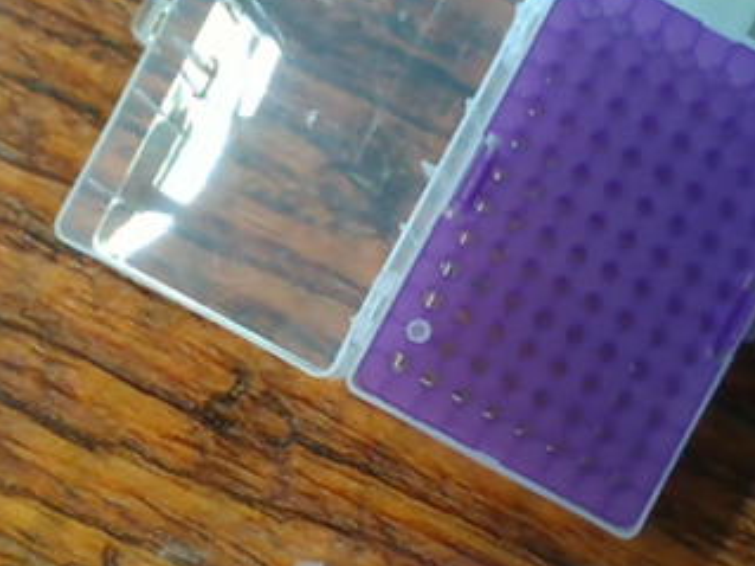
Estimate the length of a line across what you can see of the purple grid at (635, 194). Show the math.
Real size ~ 11.7 cm
Edges: (493, 457), (721, 37)
Size in pixels = sqrt((721 - 493)**2 + (457 - 37)**2) = 478 px
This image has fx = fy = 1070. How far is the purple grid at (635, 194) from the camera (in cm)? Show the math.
Distance = focal length * real size / size in pixels = 1070 * 11.7 / 478 = 26.2 cm
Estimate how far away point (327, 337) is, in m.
0.31
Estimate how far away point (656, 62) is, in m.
0.26
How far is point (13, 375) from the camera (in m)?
0.31
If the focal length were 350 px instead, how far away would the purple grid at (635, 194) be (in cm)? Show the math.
Distance = focal length * real size / size in pixels = 350 * 11.7 / 478 = 8.6 cm
